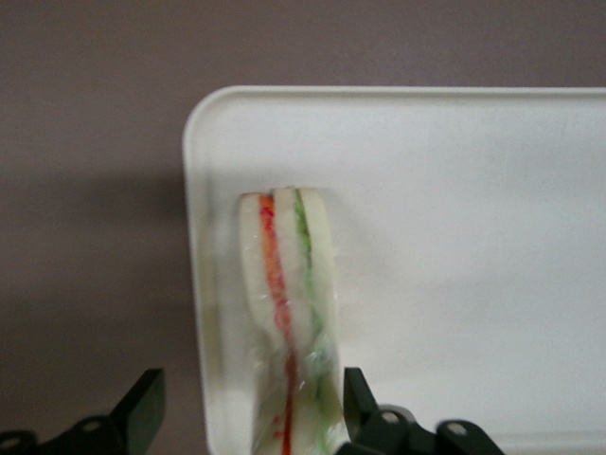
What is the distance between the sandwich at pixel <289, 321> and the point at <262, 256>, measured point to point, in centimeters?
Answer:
about 3.2 cm
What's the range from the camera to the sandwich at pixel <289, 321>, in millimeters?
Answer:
about 166 mm
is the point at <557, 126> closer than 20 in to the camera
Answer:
yes
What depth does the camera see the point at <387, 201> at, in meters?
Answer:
about 0.233 m
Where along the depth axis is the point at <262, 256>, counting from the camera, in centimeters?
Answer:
about 17.3 cm
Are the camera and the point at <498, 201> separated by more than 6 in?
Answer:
yes
